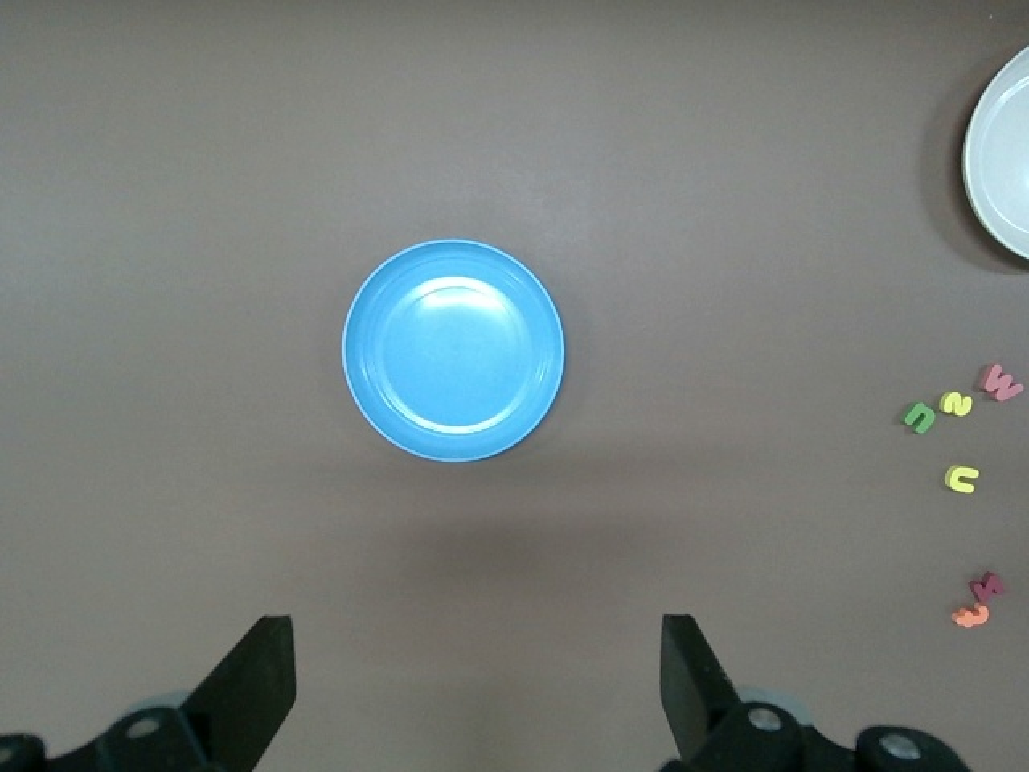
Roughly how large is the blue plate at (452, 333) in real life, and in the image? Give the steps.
Real span ≈ 19.6 cm
Opposite edges: (453, 240), (453, 460)
Span in the image = 460 - 240 = 220 px
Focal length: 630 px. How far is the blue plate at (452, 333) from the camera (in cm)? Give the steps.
Distance = focal length × real span / span in the image = 630 × 19.6 / 220 = 56.1 cm
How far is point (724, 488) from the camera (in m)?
0.587
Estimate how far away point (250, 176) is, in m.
0.559
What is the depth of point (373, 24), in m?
0.543
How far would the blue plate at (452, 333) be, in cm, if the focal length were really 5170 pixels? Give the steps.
Distance = focal length × real span / span in the image = 5170 × 19.6 / 220 = 460.6 cm
